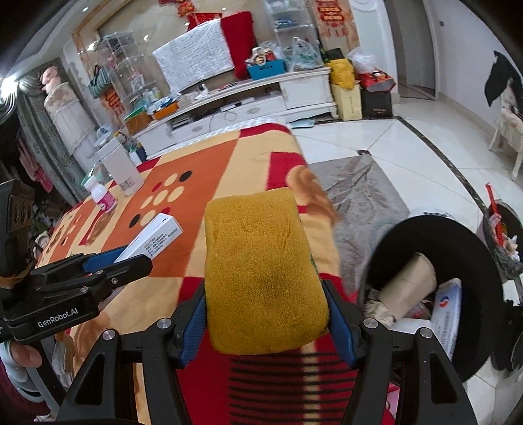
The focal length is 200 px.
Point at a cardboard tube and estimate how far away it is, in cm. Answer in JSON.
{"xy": [409, 278], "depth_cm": 21.3}
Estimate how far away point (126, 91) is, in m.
1.452
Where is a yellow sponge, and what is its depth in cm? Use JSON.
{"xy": [261, 278], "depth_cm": 9.8}
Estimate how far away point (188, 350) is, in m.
0.067
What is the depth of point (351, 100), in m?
1.290
